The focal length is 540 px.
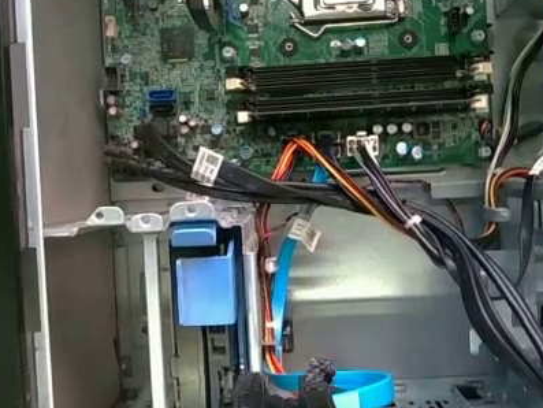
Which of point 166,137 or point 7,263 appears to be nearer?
point 7,263

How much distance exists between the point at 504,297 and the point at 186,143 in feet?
0.662

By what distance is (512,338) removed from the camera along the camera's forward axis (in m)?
0.242

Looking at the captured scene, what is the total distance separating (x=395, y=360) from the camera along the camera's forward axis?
0.365 m

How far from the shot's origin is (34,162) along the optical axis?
0.646 feet

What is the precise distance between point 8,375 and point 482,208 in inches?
11.26

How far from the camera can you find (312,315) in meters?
0.366

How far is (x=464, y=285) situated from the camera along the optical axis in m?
0.262

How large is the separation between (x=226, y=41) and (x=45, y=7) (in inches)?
4.65

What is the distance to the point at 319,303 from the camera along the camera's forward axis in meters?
0.366

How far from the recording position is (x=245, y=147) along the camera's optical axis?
33.9cm

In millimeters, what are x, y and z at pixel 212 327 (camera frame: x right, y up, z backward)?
(-23, -49, -215)

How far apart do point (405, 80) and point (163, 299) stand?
208mm

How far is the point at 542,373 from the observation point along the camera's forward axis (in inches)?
9.36

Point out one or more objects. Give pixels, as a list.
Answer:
- blue data cable (338,388)

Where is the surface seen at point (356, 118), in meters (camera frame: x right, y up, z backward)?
(0.053, 0.053, -0.339)

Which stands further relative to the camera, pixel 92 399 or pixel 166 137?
pixel 166 137

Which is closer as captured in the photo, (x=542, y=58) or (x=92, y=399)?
(x=92, y=399)
